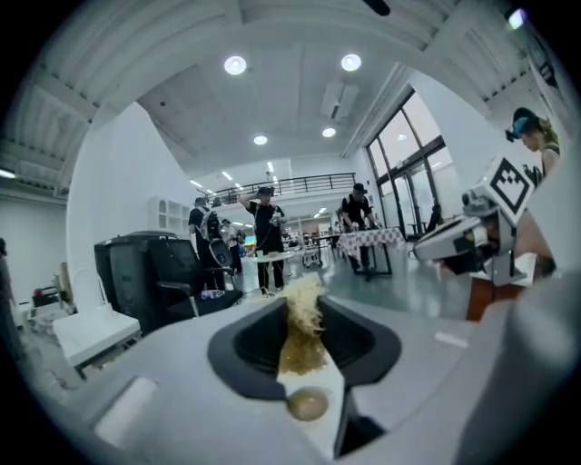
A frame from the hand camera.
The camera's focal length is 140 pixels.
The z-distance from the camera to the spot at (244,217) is 6.2 meters.
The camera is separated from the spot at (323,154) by 6.5 meters.
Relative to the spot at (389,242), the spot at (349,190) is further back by 4.4 meters.
